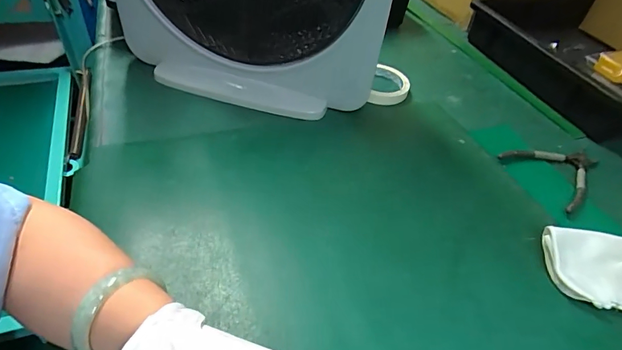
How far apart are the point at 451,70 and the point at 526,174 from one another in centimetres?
24.6

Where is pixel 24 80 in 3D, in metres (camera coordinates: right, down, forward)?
(-0.527, -0.174, 0.717)

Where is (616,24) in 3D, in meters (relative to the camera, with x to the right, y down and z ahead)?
(0.644, -0.317, 0.820)

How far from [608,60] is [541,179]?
394 mm

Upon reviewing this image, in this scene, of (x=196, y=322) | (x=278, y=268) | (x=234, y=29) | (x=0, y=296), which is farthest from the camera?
(x=234, y=29)

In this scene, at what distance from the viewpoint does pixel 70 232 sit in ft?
1.006

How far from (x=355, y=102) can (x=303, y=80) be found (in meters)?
0.080

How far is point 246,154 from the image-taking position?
1.573 ft

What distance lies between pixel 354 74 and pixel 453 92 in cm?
20.2

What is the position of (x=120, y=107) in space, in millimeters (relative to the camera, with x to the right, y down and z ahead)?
(-245, -87, 500)

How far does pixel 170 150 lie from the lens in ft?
1.539

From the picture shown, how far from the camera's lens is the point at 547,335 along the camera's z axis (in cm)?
34.9

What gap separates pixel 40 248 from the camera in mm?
287

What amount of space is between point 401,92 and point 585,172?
0.270m

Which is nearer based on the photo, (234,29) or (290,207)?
(290,207)

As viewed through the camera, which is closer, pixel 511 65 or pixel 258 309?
pixel 258 309

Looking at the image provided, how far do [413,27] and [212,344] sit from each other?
2.460ft

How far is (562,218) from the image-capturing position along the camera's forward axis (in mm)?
456

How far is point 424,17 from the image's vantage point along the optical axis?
85.8 centimetres

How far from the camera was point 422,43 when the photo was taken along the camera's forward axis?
73.9 cm

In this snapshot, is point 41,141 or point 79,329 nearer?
point 79,329

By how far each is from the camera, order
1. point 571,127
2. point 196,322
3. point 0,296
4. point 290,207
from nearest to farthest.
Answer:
point 196,322
point 0,296
point 290,207
point 571,127

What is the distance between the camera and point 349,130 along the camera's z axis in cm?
53.1
